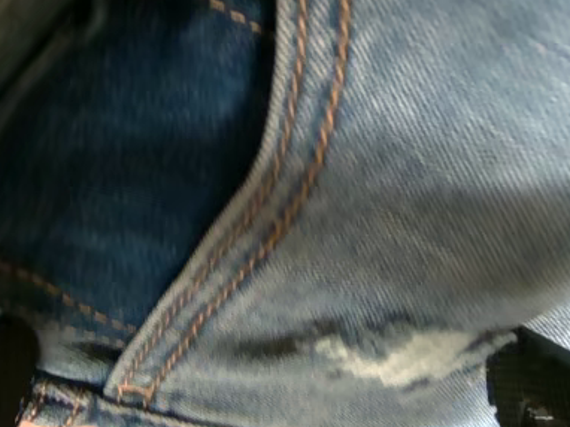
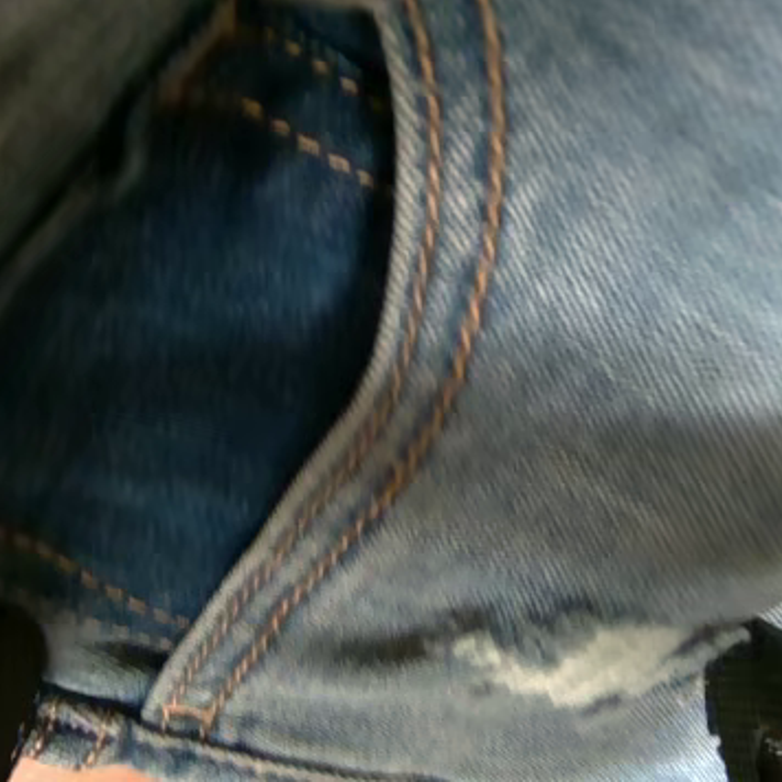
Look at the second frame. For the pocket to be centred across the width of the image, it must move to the right.
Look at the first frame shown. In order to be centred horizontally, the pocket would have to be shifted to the right.
